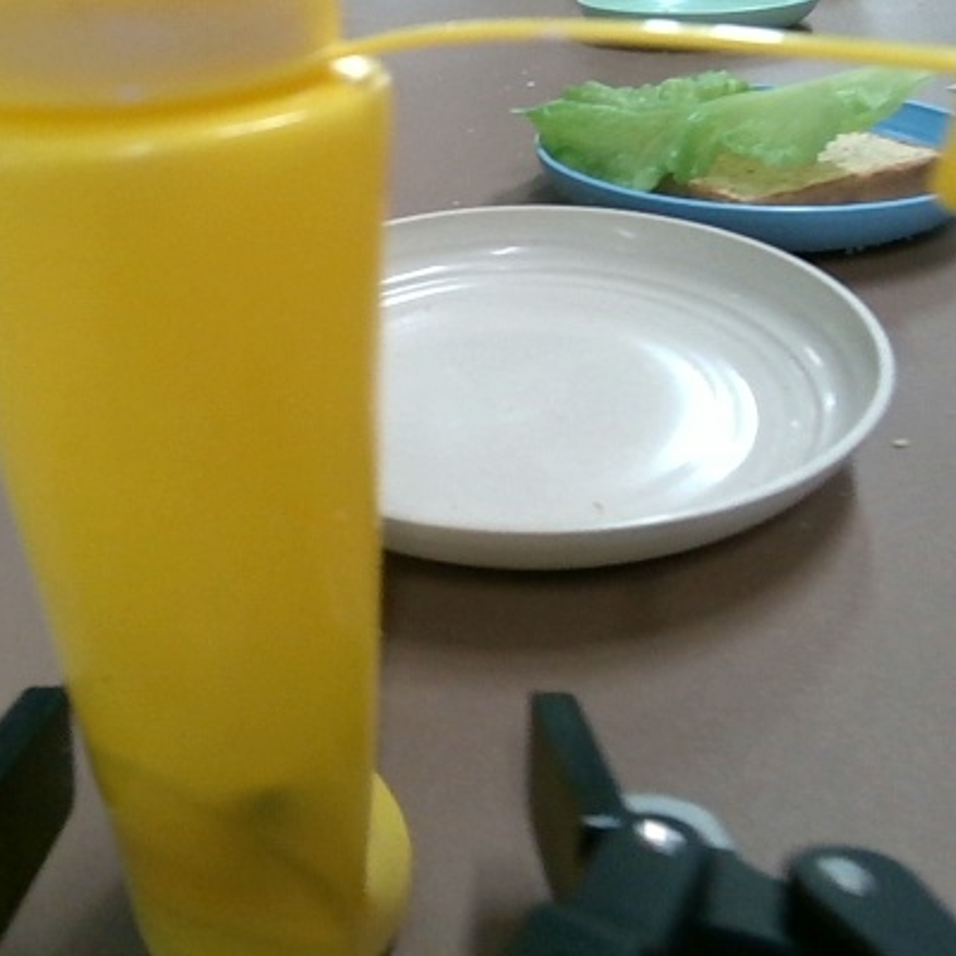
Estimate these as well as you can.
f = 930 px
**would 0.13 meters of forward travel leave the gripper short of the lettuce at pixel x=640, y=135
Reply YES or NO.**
YES

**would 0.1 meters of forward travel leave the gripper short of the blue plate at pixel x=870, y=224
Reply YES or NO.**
YES

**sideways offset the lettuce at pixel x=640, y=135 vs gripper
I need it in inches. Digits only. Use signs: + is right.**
5.2

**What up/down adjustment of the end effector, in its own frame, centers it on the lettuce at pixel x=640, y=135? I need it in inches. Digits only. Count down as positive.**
-5.5

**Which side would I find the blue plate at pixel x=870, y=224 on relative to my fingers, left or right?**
right

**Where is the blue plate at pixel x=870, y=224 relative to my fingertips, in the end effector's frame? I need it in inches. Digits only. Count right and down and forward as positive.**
(7.8, -3.9, 7.3)

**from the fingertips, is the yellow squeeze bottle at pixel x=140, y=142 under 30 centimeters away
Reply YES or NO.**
YES

